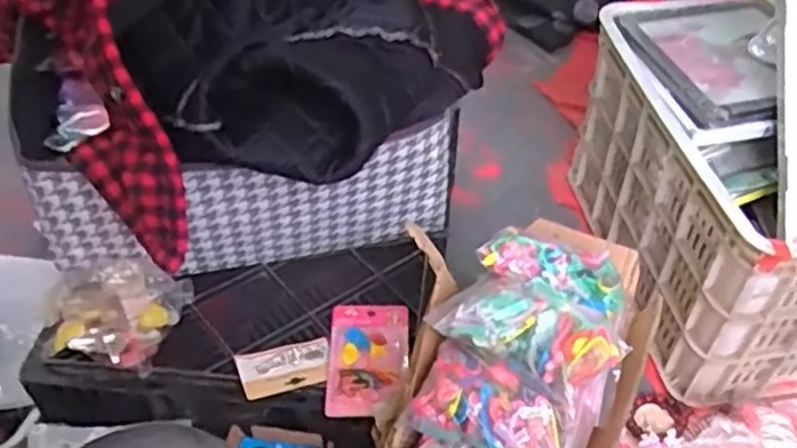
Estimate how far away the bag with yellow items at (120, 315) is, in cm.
74.2
